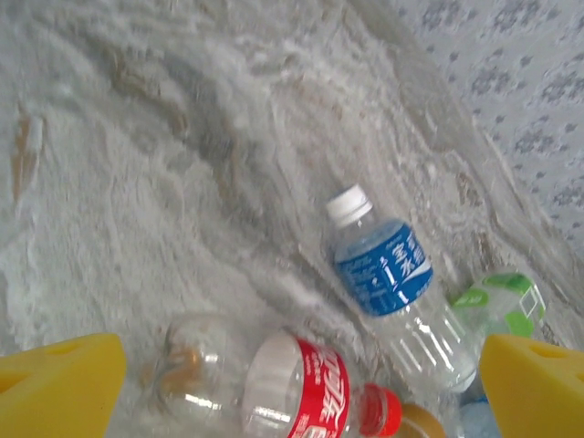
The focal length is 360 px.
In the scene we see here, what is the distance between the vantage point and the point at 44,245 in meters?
0.183

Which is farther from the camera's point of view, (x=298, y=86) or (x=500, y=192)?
(x=500, y=192)

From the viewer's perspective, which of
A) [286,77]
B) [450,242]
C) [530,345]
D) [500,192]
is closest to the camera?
[530,345]

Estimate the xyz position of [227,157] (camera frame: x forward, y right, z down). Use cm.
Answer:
(25.9, -5.0, -4.5)

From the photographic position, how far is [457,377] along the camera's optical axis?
0.863ft

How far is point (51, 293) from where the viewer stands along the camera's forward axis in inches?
7.05

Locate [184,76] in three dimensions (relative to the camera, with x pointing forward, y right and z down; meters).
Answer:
(0.257, -0.081, -0.103)

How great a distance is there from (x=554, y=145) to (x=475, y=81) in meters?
0.148

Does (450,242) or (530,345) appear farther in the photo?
(450,242)

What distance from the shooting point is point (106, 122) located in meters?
0.217

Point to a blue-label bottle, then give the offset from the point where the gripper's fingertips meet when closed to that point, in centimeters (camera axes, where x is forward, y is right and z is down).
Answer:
(384, 268), offset (14.9, 5.8, -0.2)

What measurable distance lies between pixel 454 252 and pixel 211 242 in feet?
0.904

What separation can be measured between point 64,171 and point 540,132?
576mm

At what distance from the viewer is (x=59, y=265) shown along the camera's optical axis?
0.604ft

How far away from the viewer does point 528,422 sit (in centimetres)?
7.5

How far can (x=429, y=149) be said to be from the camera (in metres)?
0.415

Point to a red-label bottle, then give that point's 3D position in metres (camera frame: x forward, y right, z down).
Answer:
(292, 383), at (0.176, -0.002, 0.081)

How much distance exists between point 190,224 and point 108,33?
0.138m

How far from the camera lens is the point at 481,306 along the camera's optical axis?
0.320 meters
